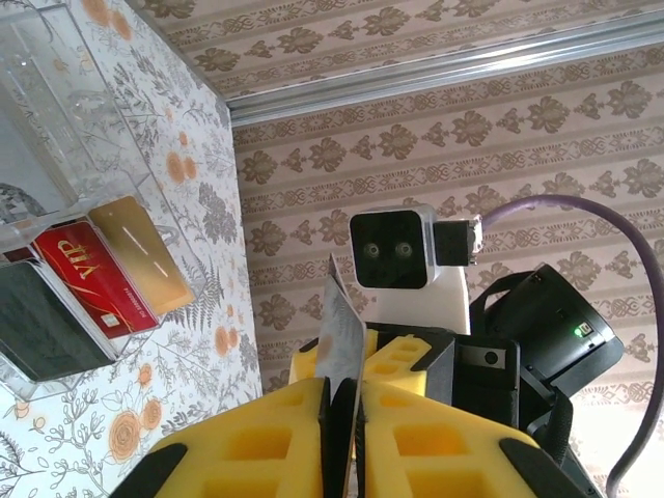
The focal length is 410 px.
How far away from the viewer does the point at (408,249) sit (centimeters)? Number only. 19.9
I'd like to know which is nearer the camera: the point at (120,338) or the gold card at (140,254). gold card at (140,254)
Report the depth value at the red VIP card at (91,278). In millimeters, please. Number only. 254
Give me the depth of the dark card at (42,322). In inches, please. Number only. 9.3
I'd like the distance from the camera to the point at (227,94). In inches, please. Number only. 29.6
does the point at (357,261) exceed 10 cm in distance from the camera yes
